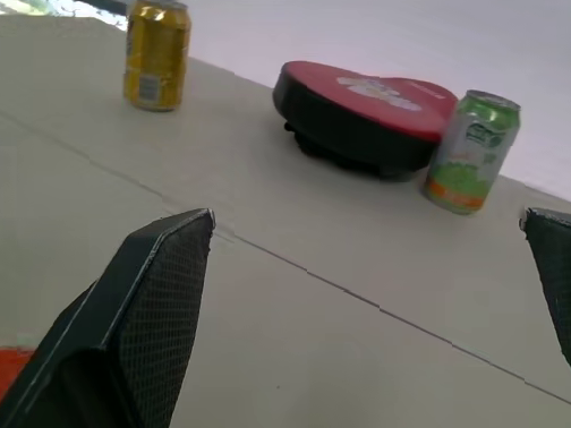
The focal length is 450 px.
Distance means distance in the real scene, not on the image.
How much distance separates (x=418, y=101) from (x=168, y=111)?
0.959ft

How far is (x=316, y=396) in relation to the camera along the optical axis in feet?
0.655

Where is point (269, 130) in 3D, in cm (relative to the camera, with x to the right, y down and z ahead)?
(-1.8, -9.8, 52.2)

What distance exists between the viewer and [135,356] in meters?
0.065

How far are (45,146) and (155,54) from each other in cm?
14.9

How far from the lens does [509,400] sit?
22.1 cm

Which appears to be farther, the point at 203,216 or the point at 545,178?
the point at 545,178

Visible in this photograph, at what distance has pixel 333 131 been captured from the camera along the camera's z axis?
0.429 m

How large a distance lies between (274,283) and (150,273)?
20.7 centimetres

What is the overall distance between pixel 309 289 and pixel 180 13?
1.072ft

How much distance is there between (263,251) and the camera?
0.990ft

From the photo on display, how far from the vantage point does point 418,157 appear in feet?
1.467

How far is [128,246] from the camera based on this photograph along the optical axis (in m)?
0.077

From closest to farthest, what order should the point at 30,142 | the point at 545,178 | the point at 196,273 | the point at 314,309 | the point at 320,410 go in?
the point at 196,273 → the point at 320,410 → the point at 314,309 → the point at 30,142 → the point at 545,178

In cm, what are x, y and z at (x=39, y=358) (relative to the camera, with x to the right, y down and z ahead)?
(-3.2, 1.9, 5.9)

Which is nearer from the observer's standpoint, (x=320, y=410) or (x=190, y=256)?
(x=190, y=256)

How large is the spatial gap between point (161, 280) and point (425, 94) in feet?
1.808

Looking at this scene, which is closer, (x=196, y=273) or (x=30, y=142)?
(x=196, y=273)

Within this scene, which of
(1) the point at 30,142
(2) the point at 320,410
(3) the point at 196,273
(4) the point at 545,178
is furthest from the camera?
(4) the point at 545,178

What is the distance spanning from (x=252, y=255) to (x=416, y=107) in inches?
11.82

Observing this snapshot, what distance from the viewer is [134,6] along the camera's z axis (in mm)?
441

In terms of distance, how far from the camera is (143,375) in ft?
0.221

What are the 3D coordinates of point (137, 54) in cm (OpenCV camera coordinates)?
(-14.9, -16.2, 45.1)
